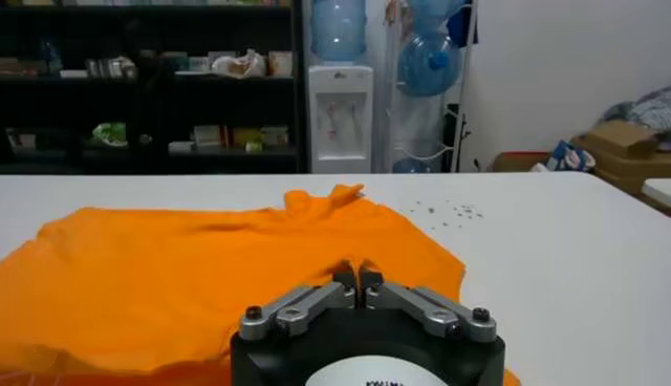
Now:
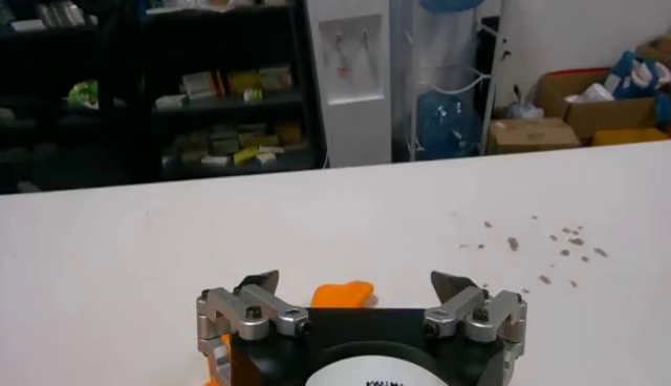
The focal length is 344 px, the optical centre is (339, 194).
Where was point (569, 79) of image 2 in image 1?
[519, 158]
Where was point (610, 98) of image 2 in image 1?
hidden
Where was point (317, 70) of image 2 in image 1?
[311, 131]
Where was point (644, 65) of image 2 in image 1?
[574, 152]
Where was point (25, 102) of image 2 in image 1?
[58, 133]
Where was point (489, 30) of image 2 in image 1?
[452, 114]
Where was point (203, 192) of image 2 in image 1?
[235, 181]
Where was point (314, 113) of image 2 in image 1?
[304, 167]
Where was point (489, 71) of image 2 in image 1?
[452, 144]
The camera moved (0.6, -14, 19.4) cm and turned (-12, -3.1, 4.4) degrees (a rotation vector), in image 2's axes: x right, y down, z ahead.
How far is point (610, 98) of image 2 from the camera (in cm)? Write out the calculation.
Same point in image 1: hidden, so can't triangulate
Depth by eye ≈ 154.5 cm
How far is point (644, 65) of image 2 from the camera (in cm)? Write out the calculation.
Same point in image 1: (574, 152)
Lens distortion: small
With the camera's turn undone = (574, 152) rotated by (12, 3.1, -4.4) degrees = (610, 51)
Disparity in x = 610 - 644 = -34 px
Pixels from centre = 610 - 339 = 271 px
Depth = (focal length · move right - pixels from centre · move ahead) / disparity = (344 · 0.6 - 271 · 19.4) / (-34) = (206.4 - 5257.4) / (-34) = -5051 / (-34) = 148.6 cm
